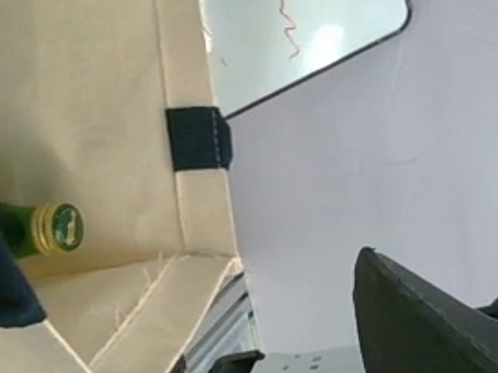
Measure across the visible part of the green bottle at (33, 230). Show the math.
True span ≈ 2.5 cm
Opposite edges: (32, 254), (34, 207)
Span in pixels = √((34 - 32)² + (254 - 207)²) = 47 px
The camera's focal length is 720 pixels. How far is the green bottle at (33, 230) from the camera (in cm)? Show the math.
Distance = focal length · true span / span in pixels = 720 · 2.5 / 47 = 38.3 cm
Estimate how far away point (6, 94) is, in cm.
41.8
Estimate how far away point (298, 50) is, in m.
0.79
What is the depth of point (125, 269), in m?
0.40
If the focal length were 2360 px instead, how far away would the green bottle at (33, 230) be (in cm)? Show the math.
Distance = focal length · true span / span in pixels = 2360 · 2.5 / 47 = 125.5 cm
